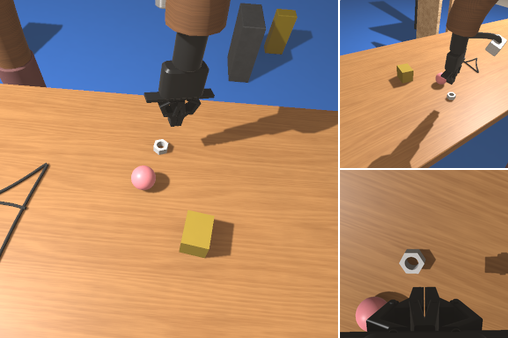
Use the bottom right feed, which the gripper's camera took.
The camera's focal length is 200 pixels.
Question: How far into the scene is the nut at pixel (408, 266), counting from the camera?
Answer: The z-distance from the camera to the nut at pixel (408, 266) is 23.7 cm.

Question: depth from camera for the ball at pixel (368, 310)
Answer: In this image, the depth of the ball at pixel (368, 310) is roughly 23.3 cm.

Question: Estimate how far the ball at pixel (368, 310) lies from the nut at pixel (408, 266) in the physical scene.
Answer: The estimated distance from the ball at pixel (368, 310) to the nut at pixel (408, 266) is 6.9 cm.

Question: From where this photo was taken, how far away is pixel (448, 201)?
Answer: The estimated depth of pixel (448, 201) from the camera is 21.2 cm.

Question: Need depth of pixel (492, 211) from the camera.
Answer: Pixel (492, 211) lies at roughly 21.1 cm from the camera.

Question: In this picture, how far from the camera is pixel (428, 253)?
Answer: Seen from the camera, pixel (428, 253) lies at a depth of 23.6 cm.

